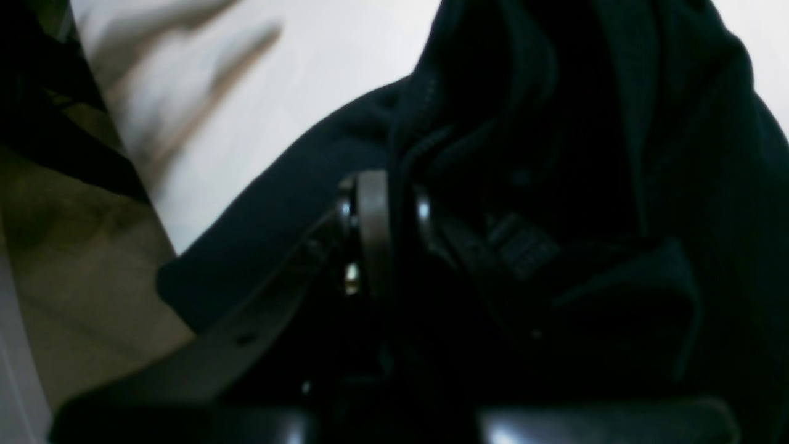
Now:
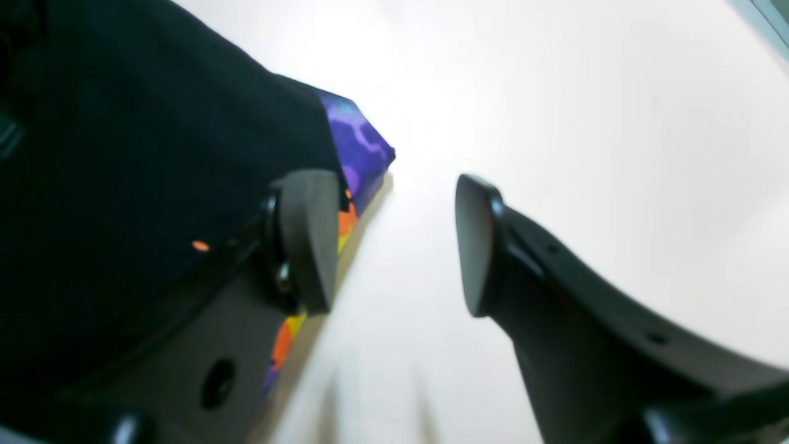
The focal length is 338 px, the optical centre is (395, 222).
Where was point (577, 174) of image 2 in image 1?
out of view
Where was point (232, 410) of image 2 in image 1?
on the gripper
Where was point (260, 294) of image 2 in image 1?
on the gripper
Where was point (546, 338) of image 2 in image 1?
on the gripper
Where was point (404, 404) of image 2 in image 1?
out of view
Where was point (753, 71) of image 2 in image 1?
out of view
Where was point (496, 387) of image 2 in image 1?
out of view
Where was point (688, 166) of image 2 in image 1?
out of view
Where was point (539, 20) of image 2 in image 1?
out of view
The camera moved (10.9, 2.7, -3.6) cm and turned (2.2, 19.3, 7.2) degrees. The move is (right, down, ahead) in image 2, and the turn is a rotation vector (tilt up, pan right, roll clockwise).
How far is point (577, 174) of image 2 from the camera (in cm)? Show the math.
In image 1: out of view, so can't triangulate
Estimated depth ~ 24.5 cm
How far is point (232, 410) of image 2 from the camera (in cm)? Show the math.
In image 1: it moves with the camera, so can't triangulate
Estimated depth ~ 7.2 cm
